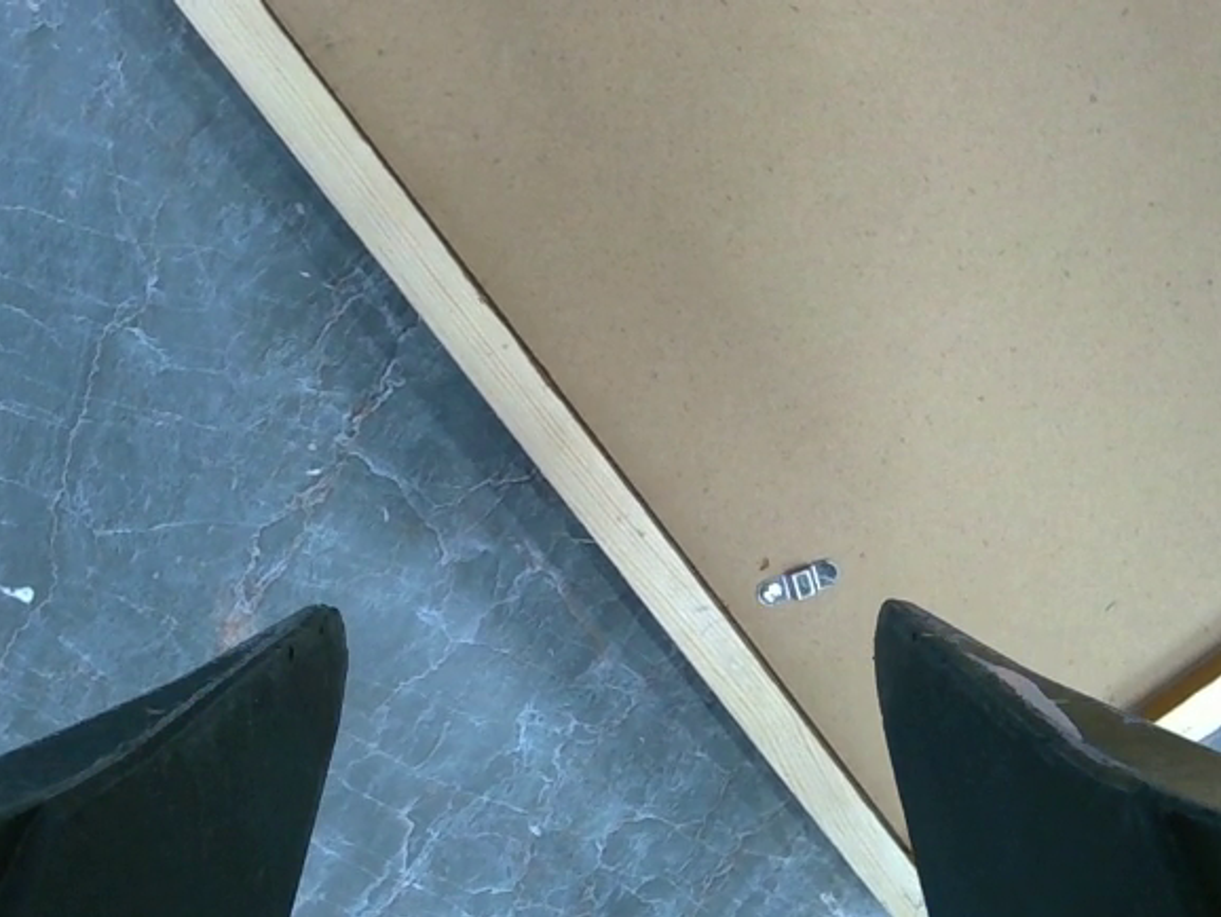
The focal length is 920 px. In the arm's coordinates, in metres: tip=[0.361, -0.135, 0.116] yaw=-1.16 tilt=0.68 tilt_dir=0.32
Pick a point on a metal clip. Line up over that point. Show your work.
Metal clip: at (793, 586)
Going straight down, the gripper lands at: (584, 514)
Gap right in the image ≈ 0.057 m
Gap up in the image ≈ -0.024 m
Image right, in the arm's axes = (cos(yaw), sin(yaw)) = (cos(-1.16), sin(-1.16)) = (0.399, -0.917)
Image up, in the arm's axes = (-sin(yaw), cos(yaw)) = (0.917, 0.399)
Move = gap right · image right + gap up · image up = 0.057 · (0.399, -0.917) + (-0.024) · (0.917, 0.399) = (0.001, -0.062) m
Target = tip + move = (0.361, -0.135) + (0.001, -0.062) = (0.362, -0.197) m
Distance to move = √(0.001² + (-0.062)²) = 0.062 m
Lined up to begin with (within 0.02 m)? 0.062 ≥ 0.02, so no
